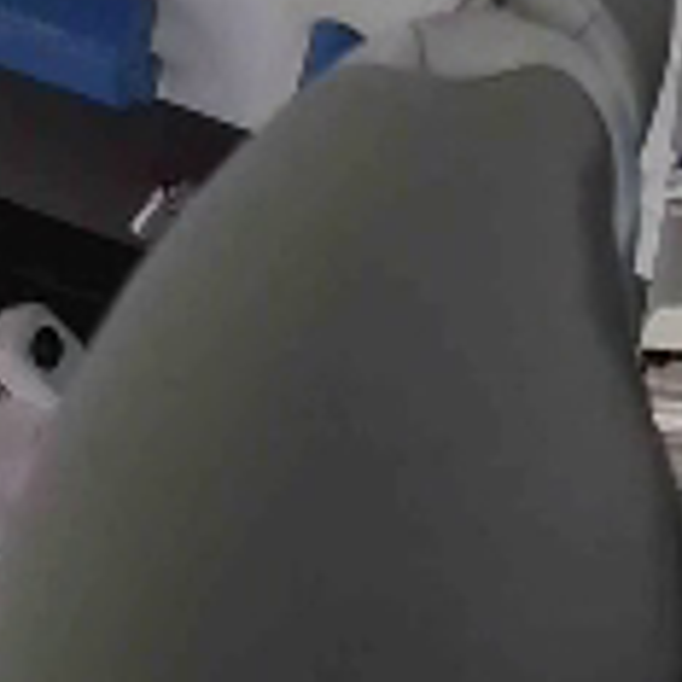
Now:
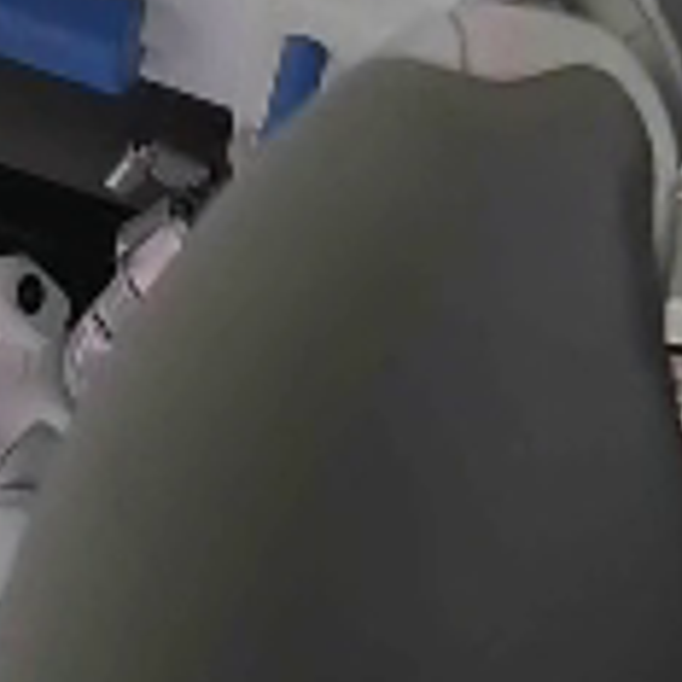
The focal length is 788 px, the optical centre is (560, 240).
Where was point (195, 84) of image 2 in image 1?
[218, 106]
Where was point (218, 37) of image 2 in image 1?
[239, 39]
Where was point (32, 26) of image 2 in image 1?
[17, 22]
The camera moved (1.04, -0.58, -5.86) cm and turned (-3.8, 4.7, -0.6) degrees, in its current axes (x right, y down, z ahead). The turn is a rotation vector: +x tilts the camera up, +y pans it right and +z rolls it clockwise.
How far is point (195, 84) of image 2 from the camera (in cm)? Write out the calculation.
In image 1: (218, 106)
Lens distortion: too large to triangulate
Depth by eye ≈ 33.3 cm
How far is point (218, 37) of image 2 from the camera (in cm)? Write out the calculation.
In image 1: (239, 39)
Lens distortion: too large to triangulate
Depth by eye ≈ 29.2 cm
